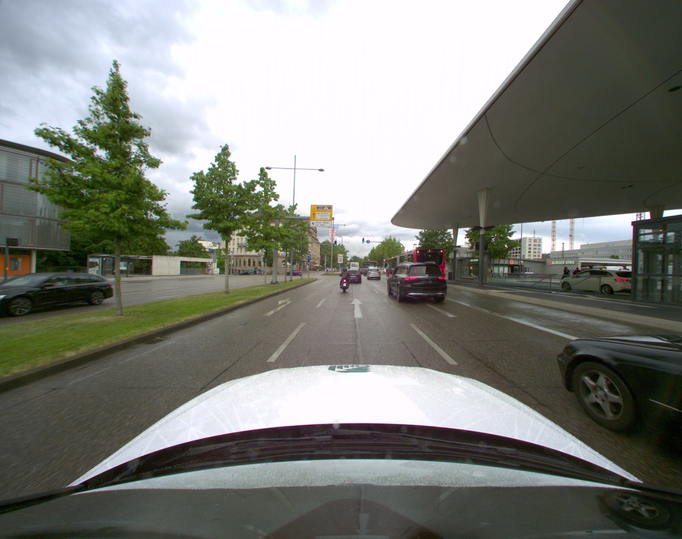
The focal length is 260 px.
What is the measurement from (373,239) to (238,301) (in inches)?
1286

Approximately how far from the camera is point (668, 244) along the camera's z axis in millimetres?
9287

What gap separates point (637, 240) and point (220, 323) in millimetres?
16004

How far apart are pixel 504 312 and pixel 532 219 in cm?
2489

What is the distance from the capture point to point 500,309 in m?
9.15

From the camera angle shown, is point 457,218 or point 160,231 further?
point 457,218

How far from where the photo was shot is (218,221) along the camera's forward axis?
14073mm

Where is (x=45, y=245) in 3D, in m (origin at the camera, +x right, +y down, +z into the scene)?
(-37.82, -2.75, 32.16)

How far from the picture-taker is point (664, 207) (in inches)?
822

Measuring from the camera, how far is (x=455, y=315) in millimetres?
8173

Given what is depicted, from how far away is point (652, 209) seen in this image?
69.8ft

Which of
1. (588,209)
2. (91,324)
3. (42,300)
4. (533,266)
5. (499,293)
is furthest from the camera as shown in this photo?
(533,266)

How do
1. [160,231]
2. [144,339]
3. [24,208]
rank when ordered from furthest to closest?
[24,208]
[160,231]
[144,339]

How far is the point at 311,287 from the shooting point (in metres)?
21.6

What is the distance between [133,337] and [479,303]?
1160 cm

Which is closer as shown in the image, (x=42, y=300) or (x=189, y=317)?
(x=189, y=317)

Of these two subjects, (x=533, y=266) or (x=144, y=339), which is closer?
(x=144, y=339)

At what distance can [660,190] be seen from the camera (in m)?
17.4

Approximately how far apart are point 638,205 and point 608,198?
431 centimetres

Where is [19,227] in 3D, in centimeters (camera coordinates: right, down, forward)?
(-3417, -418, 2672)

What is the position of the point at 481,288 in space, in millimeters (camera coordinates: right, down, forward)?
(8789, 1289, 16534)

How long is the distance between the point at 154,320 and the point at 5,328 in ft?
11.1

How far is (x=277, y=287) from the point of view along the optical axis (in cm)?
1959
